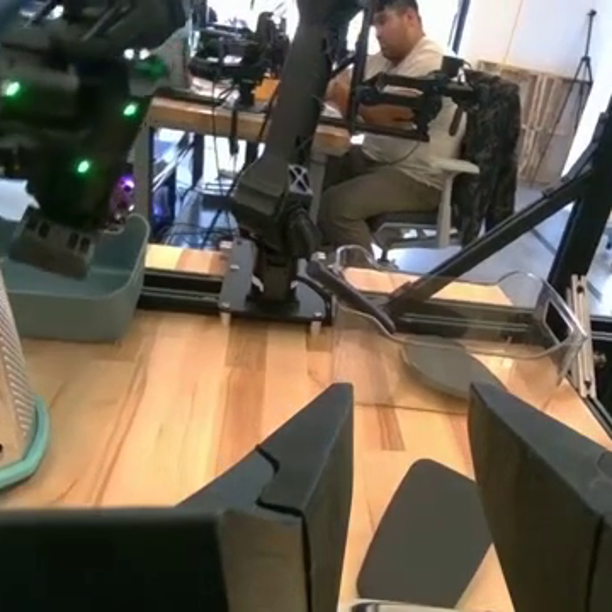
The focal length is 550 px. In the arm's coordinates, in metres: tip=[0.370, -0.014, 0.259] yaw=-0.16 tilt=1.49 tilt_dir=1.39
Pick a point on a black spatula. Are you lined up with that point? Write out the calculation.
Black spatula: at (412, 527)
Spot straight below the gripper: below the picture
Gap right in the picture ≈ 0.063 m
Gap up in the picture ≈ 0.203 m
Picture right, in the arm's axes = (cos(yaw), sin(yaw)) = (cos(-0.16), sin(-0.16)) = (0.987, -0.159)
Picture up, in the arm's axes = (-sin(yaw), cos(yaw)) = (0.159, 0.987)
Move = gap right × picture right + gap up × picture up = 0.063 × (0.987, -0.159) + 0.203 × (0.159, 0.987) = (0.094, 0.190) m
Goal = tip + move = (0.370, -0.014) + (0.094, 0.190) = (0.464, 0.176) m
Distance to move = √(0.094² + 0.190²) = 0.212 m
Lined up (within 0.02 m)? 0.212 ≥ 0.02, so no
